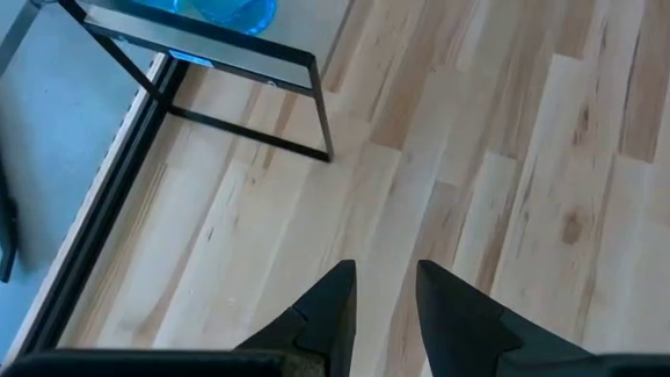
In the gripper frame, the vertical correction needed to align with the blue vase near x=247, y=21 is 4 inches up.
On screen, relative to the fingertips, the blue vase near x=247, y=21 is higher.
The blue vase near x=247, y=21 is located 10 inches from the end effector's fingertips.
